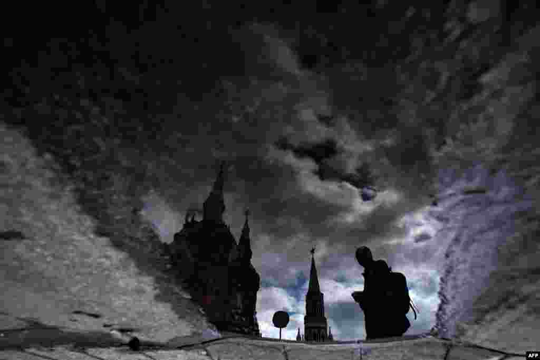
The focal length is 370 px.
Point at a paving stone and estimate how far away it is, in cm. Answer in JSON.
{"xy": [179, 355], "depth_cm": 93.6}
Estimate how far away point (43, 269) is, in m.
0.697
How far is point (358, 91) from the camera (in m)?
0.537
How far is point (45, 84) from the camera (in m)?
0.523
